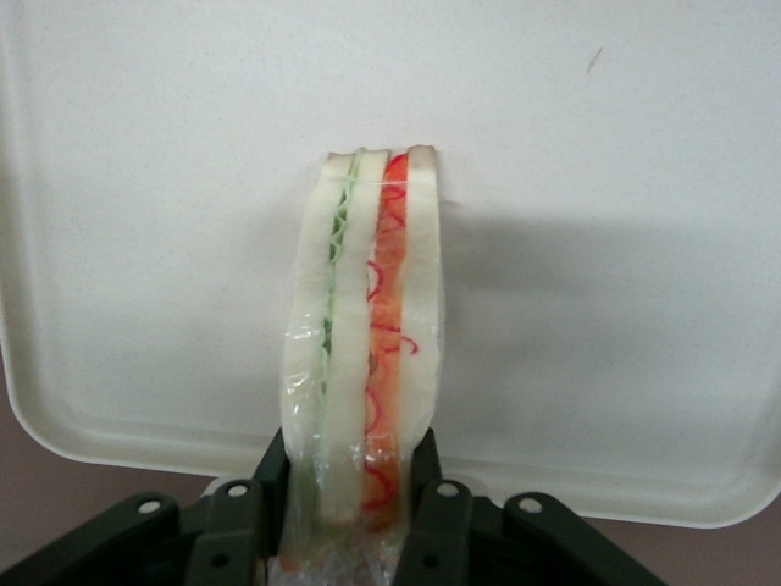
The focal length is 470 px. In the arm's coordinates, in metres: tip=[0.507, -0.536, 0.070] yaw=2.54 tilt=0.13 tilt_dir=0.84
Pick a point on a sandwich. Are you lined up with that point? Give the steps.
Sandwich: at (364, 330)
Spot straight below the gripper: (358, 450)
Error right in the image ≈ 0.004 m
Error up in the image ≈ 0.047 m
Image right, in the arm's axes = (cos(yaw), sin(yaw)) = (cos(2.54), sin(2.54)) = (-0.824, 0.566)
Image up, in the arm's axes = (-sin(yaw), cos(yaw)) = (-0.566, -0.824)
Move = error right · image right + error up · image up = 0.004 · (-0.824, 0.566) + 0.047 · (-0.566, -0.824) = (-0.030, -0.036) m
Target = tip + move = (0.507, -0.536) + (-0.030, -0.036) = (0.477, -0.572) m
Distance to move = √((-0.030)² + (-0.036)²) = 0.047 m
Lined up (within 0.02 m)? 0.047 ≥ 0.02, so no
